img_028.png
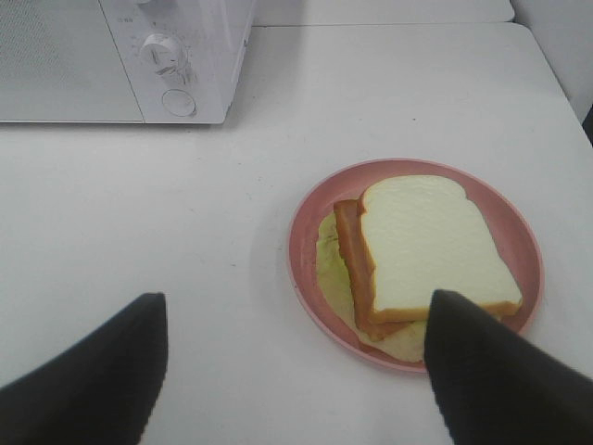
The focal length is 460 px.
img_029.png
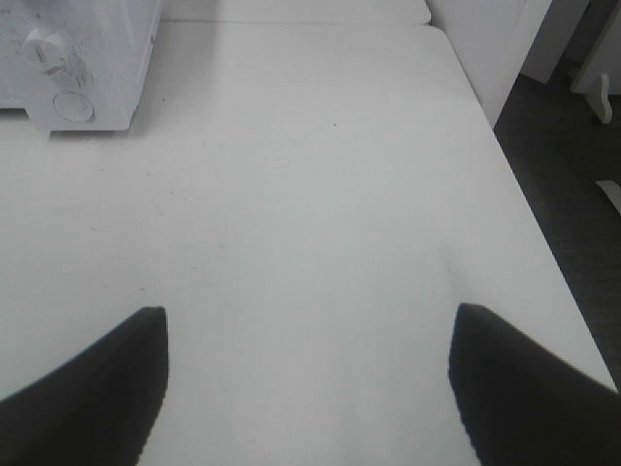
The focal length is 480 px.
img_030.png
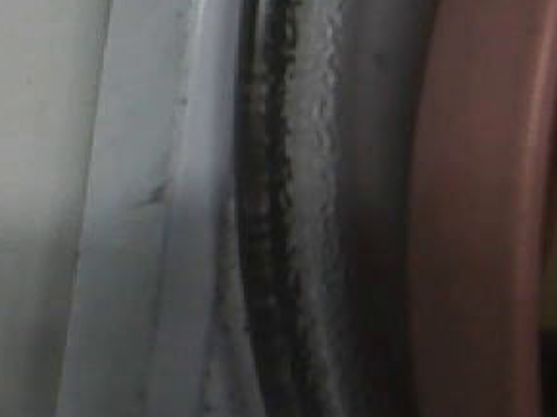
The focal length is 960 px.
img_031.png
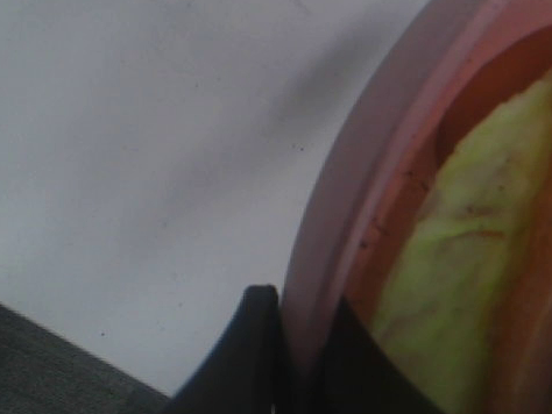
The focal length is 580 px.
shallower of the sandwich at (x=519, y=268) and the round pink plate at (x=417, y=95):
the round pink plate
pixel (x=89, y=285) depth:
236 mm
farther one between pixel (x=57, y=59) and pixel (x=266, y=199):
pixel (x=266, y=199)
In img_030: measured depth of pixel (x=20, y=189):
158 mm
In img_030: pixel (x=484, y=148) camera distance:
102 mm
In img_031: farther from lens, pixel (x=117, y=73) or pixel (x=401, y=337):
pixel (x=117, y=73)
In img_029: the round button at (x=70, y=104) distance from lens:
472 mm
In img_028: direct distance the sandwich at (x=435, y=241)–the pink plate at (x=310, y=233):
113 mm
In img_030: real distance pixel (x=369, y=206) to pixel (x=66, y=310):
62 mm
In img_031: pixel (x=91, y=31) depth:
214 mm
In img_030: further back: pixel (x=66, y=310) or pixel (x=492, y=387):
pixel (x=66, y=310)
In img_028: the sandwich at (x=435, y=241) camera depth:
368 mm
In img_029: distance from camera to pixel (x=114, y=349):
93 mm
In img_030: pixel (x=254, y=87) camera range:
121 mm
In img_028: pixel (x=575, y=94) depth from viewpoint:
559 mm
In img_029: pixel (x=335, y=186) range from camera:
491 mm
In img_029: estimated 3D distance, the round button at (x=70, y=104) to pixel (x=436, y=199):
370 mm
